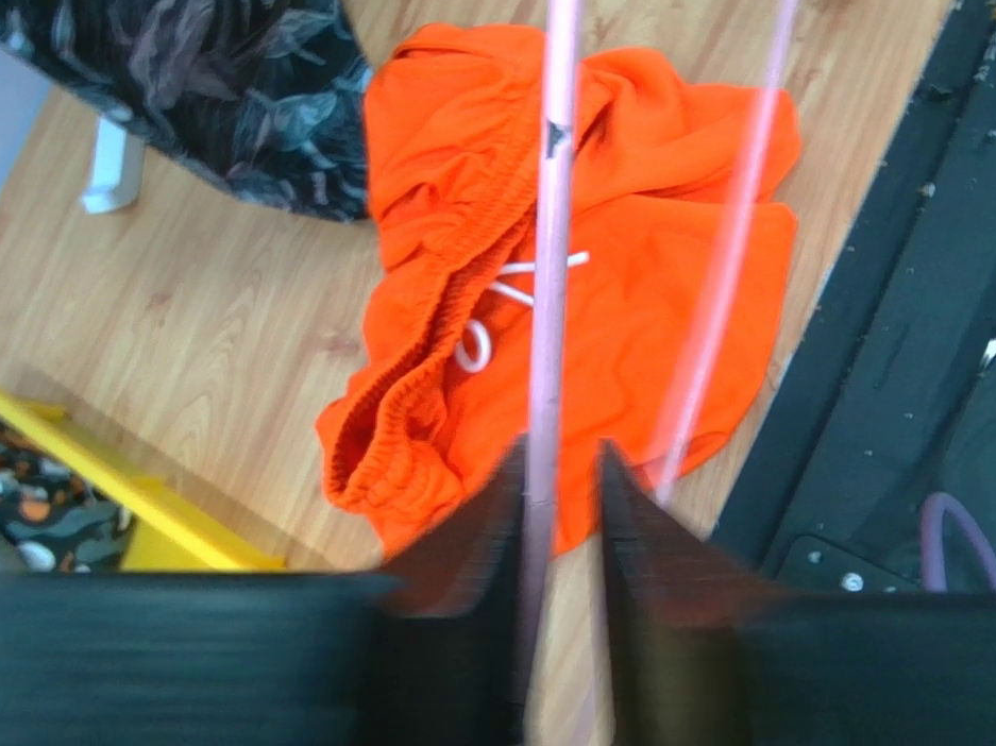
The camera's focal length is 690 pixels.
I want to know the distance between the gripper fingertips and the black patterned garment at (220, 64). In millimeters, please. About 393mm straight-line.
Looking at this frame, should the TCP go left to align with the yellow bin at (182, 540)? Yes
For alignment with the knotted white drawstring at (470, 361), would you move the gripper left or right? Left, that's it.
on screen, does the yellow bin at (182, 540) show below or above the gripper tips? The yellow bin at (182, 540) appears below the gripper tips in the picture.
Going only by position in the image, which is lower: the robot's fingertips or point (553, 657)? In the image, point (553, 657) appears lower than the robot's fingertips.
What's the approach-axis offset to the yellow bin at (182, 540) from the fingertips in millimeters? I'd say 109mm.
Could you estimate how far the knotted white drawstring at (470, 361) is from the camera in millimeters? It's 425mm away.
